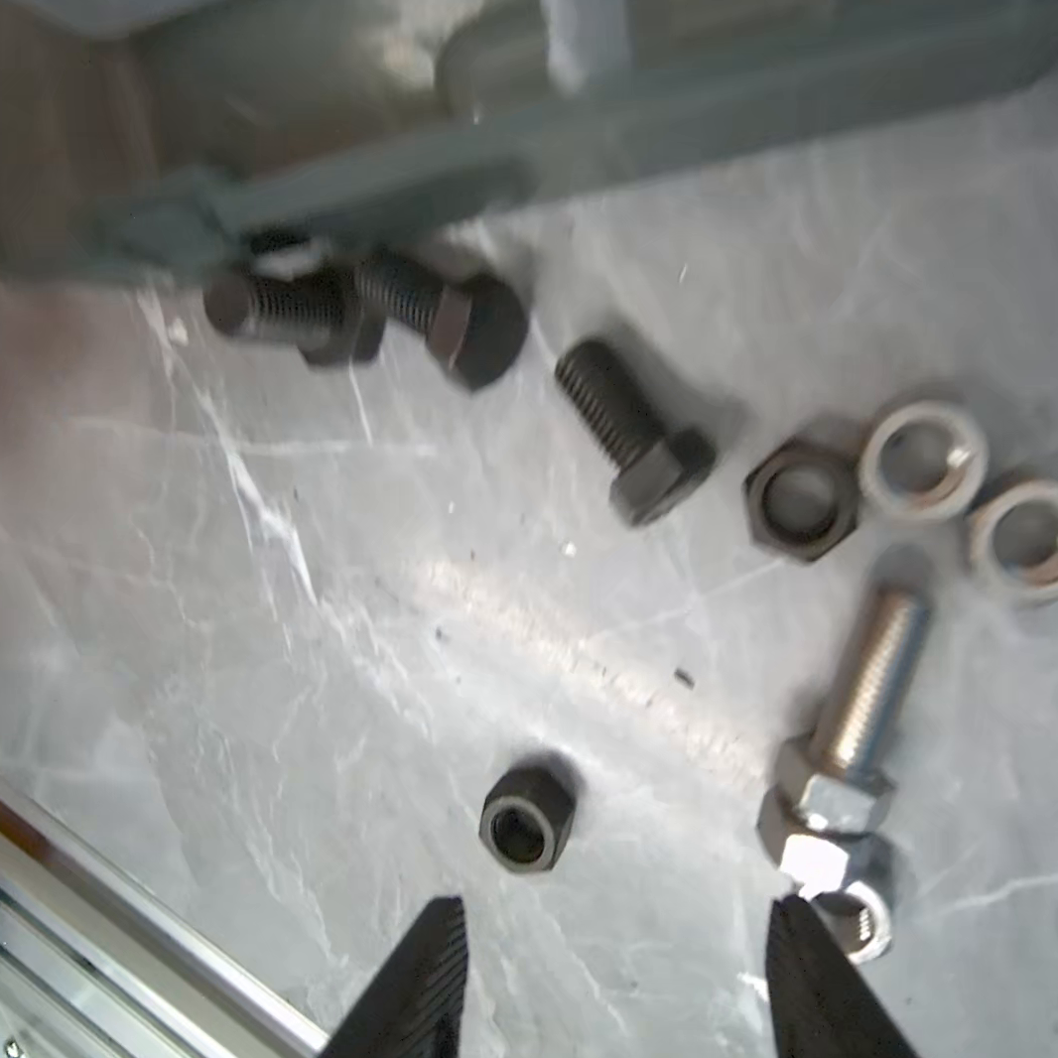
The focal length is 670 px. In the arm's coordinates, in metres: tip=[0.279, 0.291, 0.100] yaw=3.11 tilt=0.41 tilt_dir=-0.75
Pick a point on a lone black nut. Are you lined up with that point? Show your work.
Lone black nut: at (530, 814)
Spot straight below the gripper: (710, 692)
Error right in the image ≈ -0.047 m
Error up in the image ≈ -0.034 m
Image right, in the arm's axes = (cos(yaw), sin(yaw)) = (cos(3.11), sin(3.11)) = (-1.000, 0.032)
Image up, in the arm's axes = (-sin(yaw), cos(yaw)) = (-0.032, -1.000)
Move = error right × image right + error up × image up = -0.047 × (-1.000, 0.032) + (-0.034) × (-0.032, -1.000) = (0.048, 0.032) m
Goal = tip + move = (0.279, 0.291) + (0.048, 0.032) = (0.327, 0.323) m
Length of the move = √(0.048² + 0.032²) = 0.058 m
Lined up (within 0.02 m)? 0.058 ≥ 0.02, so no
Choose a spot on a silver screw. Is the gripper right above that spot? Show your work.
Silver screw: at (872, 685)
Spot straight below the gripper: (710, 692)
Error right in the image ≈ 0.038 m
Error up in the image ≈ 0.012 m
Image right, in the arm's axes = (cos(yaw), sin(yaw)) = (cos(3.11), sin(3.11)) = (-1.000, 0.032)
Image up, in the arm's axes = (-sin(yaw), cos(yaw)) = (-0.032, -1.000)
Move = error right × image right + error up × image up = 0.038 × (-1.000, 0.032) + 0.012 × (-0.032, -1.000) = (-0.038, -0.011) m
Goal = tip + move = (0.279, 0.291) + (-0.038, -0.011) = (0.241, 0.280) m
Length of the move = √((-0.038)² + (-0.011)²) = 0.040 m
Lined up (within 0.02 m)? 0.040 ≥ 0.02, so no
